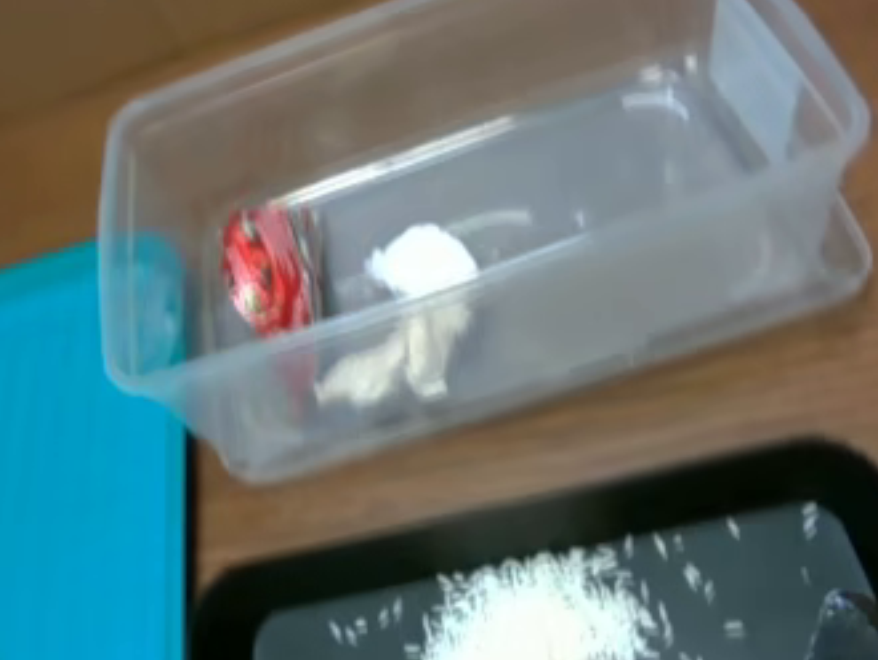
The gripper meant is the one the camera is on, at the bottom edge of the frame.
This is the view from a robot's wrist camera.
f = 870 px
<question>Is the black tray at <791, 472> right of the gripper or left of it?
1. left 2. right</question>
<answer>2.</answer>
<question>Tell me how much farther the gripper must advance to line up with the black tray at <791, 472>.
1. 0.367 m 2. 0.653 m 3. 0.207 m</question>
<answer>3.</answer>
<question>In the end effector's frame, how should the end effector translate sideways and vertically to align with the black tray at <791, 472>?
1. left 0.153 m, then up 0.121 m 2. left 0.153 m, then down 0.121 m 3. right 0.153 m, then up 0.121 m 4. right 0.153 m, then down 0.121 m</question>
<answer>4.</answer>
